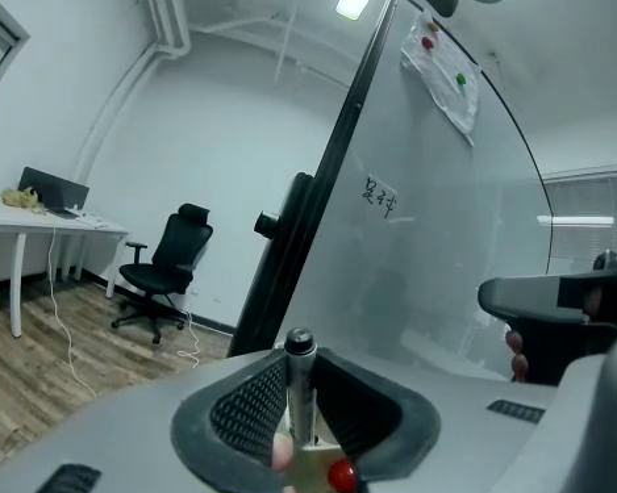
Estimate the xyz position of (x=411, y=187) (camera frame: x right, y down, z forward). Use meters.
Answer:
(0.133, -0.077, 0.238)

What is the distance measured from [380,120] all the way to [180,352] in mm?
1988

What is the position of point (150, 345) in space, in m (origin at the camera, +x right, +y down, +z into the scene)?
(-1.319, 0.822, 1.283)

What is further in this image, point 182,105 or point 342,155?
point 182,105

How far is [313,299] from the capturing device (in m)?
0.203

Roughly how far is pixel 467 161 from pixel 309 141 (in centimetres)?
216.0

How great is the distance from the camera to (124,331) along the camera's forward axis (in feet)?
4.021

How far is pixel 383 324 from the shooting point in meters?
0.237

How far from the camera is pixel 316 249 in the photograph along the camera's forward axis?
20.0 centimetres

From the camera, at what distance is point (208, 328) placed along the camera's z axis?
194.9 cm

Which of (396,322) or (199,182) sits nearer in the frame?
(396,322)

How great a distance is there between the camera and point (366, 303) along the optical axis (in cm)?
22.5

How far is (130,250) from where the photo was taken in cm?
155.9

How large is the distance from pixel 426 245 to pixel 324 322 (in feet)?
0.578

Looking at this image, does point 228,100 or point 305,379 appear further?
point 228,100

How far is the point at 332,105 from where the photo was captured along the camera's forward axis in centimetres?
219.3

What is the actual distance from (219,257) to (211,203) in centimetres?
56.2
